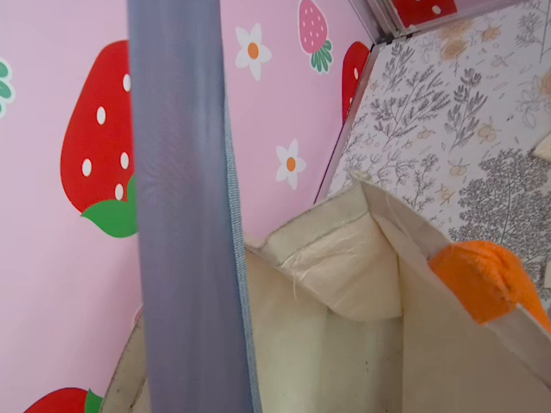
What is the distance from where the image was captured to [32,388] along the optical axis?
0.285m

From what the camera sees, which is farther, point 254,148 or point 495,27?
point 495,27

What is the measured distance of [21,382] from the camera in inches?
10.98

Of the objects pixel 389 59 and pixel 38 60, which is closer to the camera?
pixel 38 60

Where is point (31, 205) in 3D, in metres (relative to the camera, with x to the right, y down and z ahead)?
(-0.204, -0.001, 0.294)

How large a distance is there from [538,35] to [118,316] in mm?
526

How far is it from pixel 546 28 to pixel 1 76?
0.552 m

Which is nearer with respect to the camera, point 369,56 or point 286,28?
point 286,28

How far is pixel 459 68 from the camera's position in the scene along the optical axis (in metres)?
0.553

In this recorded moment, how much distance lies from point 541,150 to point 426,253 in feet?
0.897

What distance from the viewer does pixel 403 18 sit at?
665 mm

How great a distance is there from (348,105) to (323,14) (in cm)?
12.8

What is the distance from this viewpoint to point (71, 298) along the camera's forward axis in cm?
31.5

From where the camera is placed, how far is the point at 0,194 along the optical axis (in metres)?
0.276

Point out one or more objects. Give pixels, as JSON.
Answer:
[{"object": "long grey-blue strip", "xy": [177, 175]}]

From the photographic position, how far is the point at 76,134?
328 mm

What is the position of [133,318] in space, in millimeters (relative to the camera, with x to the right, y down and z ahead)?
(-140, 104, 362)

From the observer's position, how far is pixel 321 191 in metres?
0.588
